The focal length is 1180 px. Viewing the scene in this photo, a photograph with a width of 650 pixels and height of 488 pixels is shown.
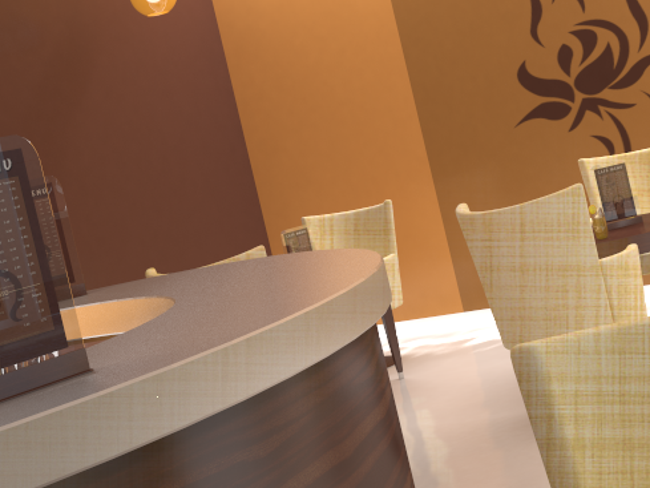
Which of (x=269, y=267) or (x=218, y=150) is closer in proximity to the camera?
(x=269, y=267)

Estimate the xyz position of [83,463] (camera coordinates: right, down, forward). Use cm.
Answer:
(-34, 31, 177)

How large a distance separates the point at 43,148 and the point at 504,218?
11.3 feet

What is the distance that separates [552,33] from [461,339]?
2.09 m

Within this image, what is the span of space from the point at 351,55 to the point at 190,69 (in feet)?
3.91

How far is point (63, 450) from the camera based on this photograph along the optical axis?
1754 mm

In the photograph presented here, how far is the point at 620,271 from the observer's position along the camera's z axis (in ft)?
16.3

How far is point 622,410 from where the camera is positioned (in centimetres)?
183

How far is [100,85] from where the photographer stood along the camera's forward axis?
7837 millimetres

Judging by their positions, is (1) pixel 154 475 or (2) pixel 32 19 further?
(2) pixel 32 19

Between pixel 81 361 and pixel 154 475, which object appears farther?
pixel 81 361

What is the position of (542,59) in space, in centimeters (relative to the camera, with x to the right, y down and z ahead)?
(142, -120, 754)

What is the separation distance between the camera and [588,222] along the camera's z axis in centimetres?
487

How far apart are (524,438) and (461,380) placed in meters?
1.46

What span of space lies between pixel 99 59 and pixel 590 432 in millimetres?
6529

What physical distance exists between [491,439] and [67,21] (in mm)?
4114

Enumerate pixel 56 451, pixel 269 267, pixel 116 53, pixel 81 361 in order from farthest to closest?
pixel 116 53 → pixel 269 267 → pixel 81 361 → pixel 56 451

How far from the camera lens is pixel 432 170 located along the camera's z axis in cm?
816

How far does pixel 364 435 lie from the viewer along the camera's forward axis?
243 centimetres

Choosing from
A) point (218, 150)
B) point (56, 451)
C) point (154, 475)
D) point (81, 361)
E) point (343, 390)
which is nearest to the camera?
point (56, 451)

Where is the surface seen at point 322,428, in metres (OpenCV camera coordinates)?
(0.00, 0.34, 2.26)

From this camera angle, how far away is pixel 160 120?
8.28 meters

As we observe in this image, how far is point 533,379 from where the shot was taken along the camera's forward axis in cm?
177
